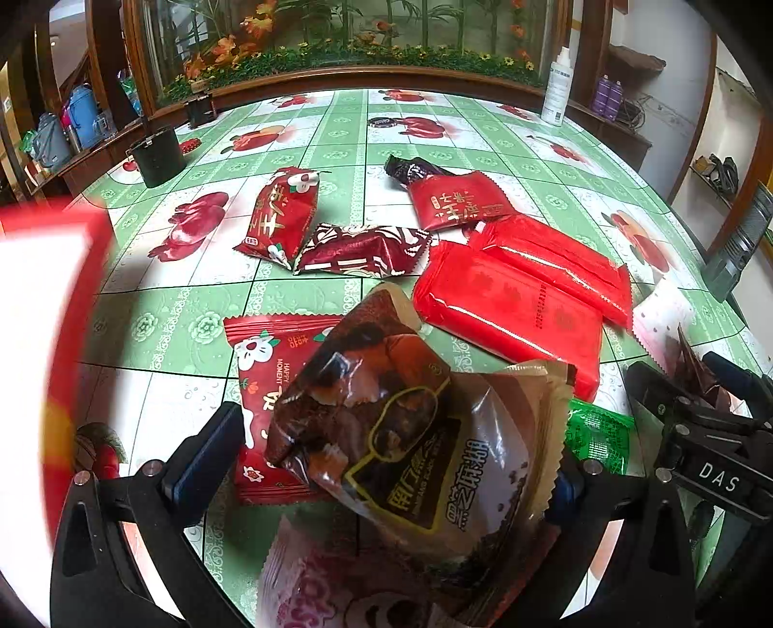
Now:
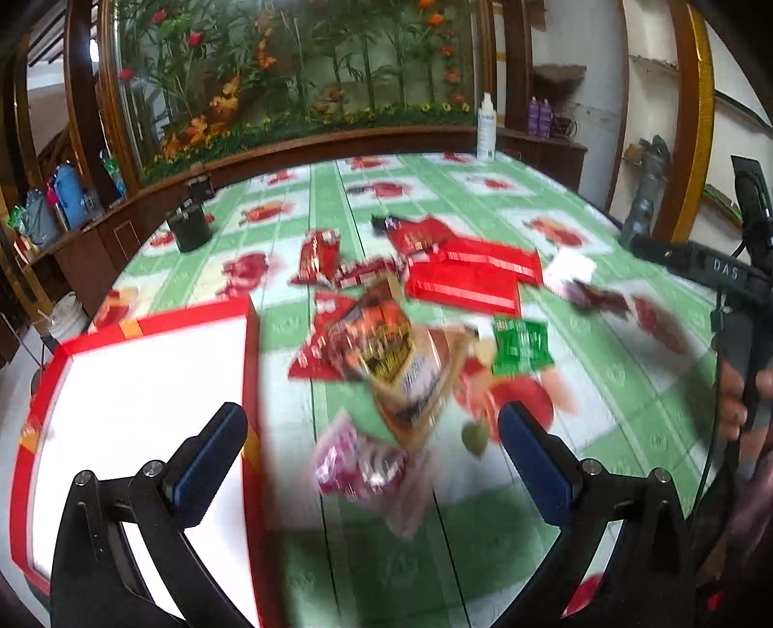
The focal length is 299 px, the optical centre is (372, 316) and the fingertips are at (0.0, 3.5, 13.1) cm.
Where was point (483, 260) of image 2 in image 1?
[557, 268]
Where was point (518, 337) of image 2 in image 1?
[587, 442]
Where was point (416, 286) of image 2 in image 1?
[434, 299]
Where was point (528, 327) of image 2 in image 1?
[605, 426]
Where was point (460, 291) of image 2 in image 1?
[511, 325]
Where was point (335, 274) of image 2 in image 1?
[302, 245]
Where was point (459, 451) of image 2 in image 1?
out of view
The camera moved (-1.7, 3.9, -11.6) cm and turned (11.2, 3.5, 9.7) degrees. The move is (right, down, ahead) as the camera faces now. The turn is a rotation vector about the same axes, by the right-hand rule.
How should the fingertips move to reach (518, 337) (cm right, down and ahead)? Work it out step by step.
Match in image 1: (587, 442)
Lens distortion: too large to triangulate
Depth ~ 19.3 cm
Right of the camera ~ 10.4 cm
Down from the camera ~ 1.5 cm
From the fingertips = (right, down, depth) - fingertips = (10.4, 1.5, 19.3) - (0.0, 3.5, 13.1) = (10.4, -2.0, 6.2) cm
Would closing now pinch that exact spot? no
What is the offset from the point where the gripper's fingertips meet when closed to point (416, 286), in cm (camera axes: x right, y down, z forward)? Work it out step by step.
Match in image 1: (434, 299)
Lens distortion: small
Without the rotation = (434, 299) rotated by (-11.2, -3.5, -9.7) degrees = (417, 349)
Parallax in y = 349 - 286 = 63 px
Pixels from centre = 349 - 316 = 33 px
Depth = (focal length * move down - pixels from centre * move ahead) / parallax = (299 * 3.9 - 33 * (-11.6)) / 63 = (1166.1 - (-382.8)) / 63 = 1548.9 / 63 = 24.6 cm
Right of the camera = (x - centre x) * depth / focal length = (416 - 372) * 24.6 / 299 = 3.6 cm
Down from the camera = (y - centre y) * depth / focal length = (286 - 316) * 24.6 / 299 = -2.5 cm
From the fingertips = (right, down, depth) - fingertips = (3.6, -2.5, 24.6) - (0.0, 3.5, 13.1) = (3.6, -6.0, 11.5) cm
Would closing now pinch that exact spot? no
